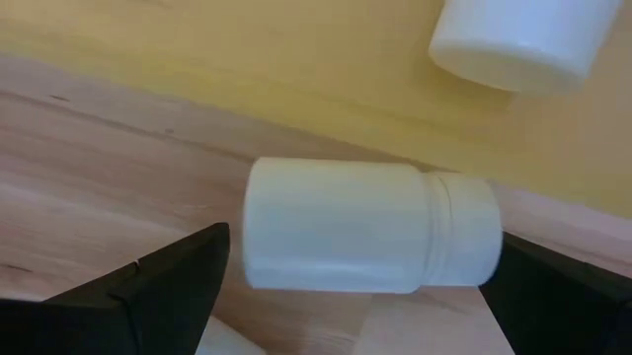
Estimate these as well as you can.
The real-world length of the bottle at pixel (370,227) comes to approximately 7.0 cm.
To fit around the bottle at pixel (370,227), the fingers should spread 3.6 cm.
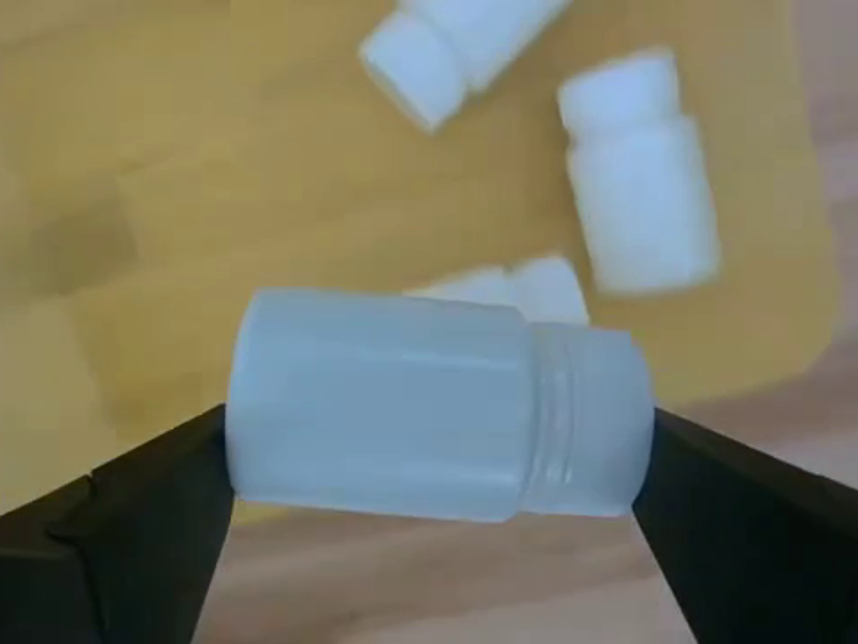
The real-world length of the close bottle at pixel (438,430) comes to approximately 6.8 cm.
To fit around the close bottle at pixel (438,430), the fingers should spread 3.7 cm.
